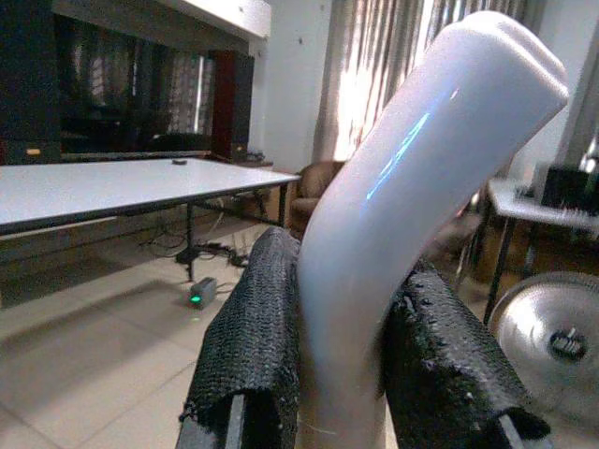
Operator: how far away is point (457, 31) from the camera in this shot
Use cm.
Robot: 6.9 centimeters
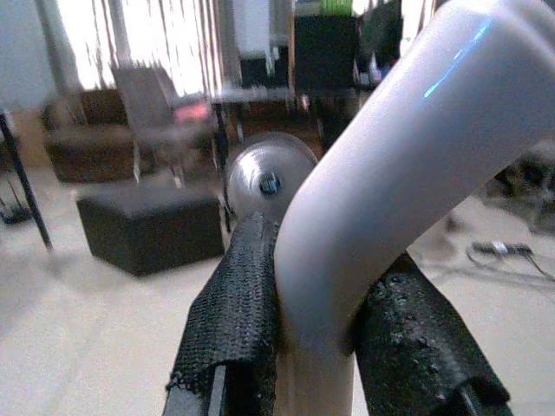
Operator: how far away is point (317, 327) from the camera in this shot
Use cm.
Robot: 7.0 centimeters
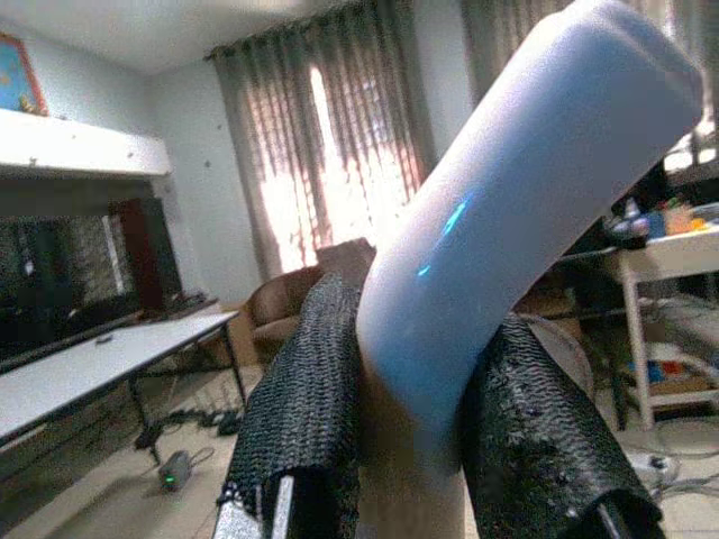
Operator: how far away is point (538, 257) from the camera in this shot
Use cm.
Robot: 6.5 centimeters
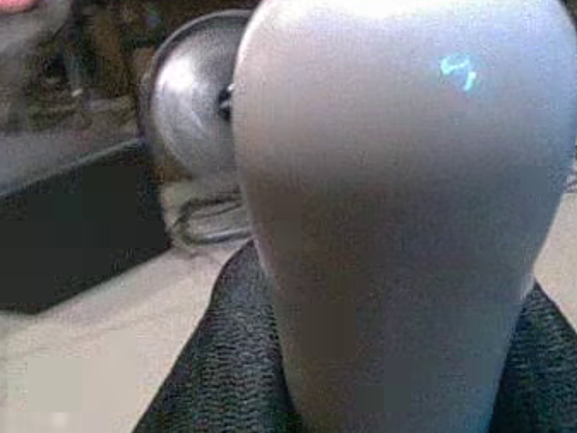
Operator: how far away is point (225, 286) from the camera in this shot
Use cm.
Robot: 7.9 centimeters
